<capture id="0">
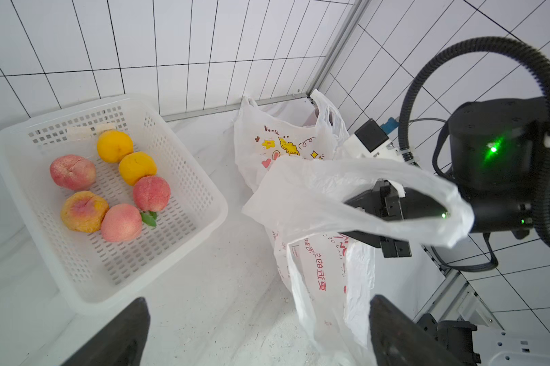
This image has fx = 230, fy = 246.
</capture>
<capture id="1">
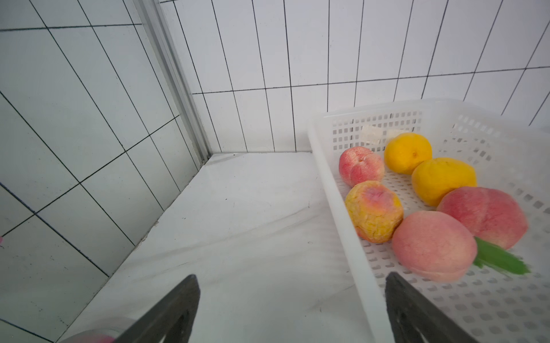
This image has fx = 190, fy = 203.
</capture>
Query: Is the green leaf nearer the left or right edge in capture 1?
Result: right
